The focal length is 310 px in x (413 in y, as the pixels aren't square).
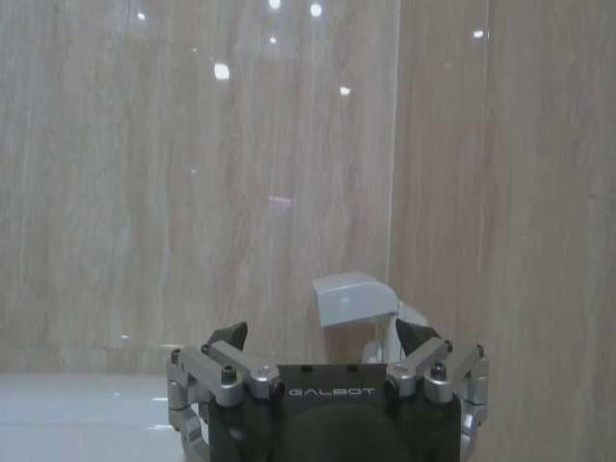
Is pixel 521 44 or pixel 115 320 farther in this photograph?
pixel 115 320

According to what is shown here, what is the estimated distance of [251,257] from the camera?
46.4cm

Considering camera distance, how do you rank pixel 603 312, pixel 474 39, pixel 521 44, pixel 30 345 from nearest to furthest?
pixel 603 312
pixel 521 44
pixel 474 39
pixel 30 345

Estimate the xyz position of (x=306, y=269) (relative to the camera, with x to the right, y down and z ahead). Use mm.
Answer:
(-6, 37, 468)

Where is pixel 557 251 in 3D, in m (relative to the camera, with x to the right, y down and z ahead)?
(0.183, 0.008, 0.226)

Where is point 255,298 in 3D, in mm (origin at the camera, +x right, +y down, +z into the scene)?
(-81, 68, 458)

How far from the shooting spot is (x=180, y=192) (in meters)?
0.467

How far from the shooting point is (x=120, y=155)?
0.466m

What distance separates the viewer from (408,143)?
0.495 metres

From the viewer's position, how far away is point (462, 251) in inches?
13.51

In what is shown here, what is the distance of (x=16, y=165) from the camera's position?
1.475 ft

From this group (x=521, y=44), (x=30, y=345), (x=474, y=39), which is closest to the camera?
(x=521, y=44)

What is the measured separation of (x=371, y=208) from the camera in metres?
0.486

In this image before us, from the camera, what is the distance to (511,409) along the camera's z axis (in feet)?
0.859

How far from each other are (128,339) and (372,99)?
1.507ft

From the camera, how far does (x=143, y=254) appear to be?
1.483 feet

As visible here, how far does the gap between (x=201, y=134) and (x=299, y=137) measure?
15.3 cm

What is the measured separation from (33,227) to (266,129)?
13.89 inches

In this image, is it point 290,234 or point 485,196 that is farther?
point 290,234

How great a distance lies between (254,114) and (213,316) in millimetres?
242

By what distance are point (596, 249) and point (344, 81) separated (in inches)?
15.31

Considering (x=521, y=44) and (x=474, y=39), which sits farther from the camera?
(x=474, y=39)

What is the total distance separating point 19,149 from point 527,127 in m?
0.644
